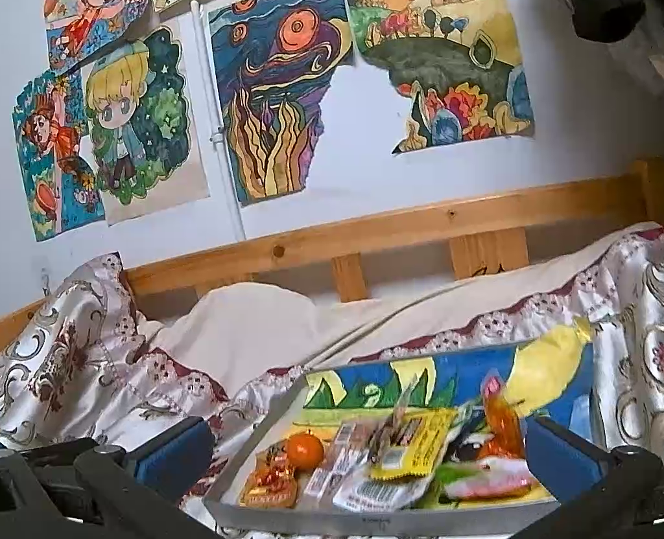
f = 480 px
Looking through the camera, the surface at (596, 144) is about 69.0 cm away.
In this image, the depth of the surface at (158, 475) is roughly 9.9 cm.
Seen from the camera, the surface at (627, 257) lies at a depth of 48.2 cm.
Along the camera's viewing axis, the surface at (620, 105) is 66.1 cm out.
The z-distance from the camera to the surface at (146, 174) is 89.6 cm.
